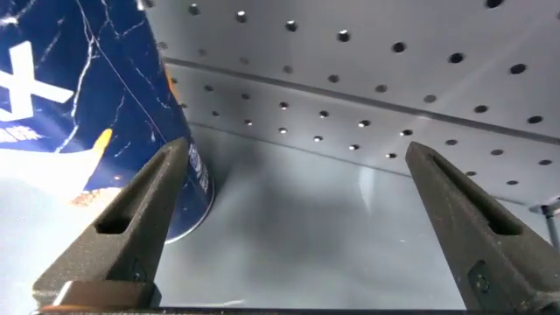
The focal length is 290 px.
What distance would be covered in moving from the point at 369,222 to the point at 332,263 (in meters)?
0.043

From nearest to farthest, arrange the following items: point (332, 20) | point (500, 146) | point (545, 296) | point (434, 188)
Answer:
point (545, 296), point (434, 188), point (332, 20), point (500, 146)

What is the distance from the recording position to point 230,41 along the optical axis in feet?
0.510

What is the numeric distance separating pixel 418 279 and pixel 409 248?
0.067 ft

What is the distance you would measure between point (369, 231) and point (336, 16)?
0.484 ft

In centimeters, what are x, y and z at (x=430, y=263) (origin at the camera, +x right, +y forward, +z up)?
(10.3, 19.3, -7.3)

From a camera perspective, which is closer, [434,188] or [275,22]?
[434,188]

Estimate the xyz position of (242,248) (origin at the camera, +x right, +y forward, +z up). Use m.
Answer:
(-0.025, 0.198, -0.063)

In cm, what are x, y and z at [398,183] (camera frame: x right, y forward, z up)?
(9.5, 22.8, -2.1)

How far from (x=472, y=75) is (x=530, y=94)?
27 millimetres

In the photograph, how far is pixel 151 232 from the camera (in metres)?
0.087

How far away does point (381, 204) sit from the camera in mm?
219

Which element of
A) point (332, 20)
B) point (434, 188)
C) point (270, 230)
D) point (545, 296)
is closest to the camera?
point (545, 296)

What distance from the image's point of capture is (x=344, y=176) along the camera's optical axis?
23.0 cm

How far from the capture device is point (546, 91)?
0.127 m

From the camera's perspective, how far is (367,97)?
0.162 metres

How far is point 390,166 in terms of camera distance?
0.217 metres

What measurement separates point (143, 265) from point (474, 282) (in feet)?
0.310

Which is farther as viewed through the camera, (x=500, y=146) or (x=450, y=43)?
(x=500, y=146)

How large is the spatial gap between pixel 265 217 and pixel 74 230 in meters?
0.137

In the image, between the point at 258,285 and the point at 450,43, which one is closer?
the point at 450,43

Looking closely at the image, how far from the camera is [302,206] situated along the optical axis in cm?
21.7

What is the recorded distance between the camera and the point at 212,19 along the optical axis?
14.7 centimetres
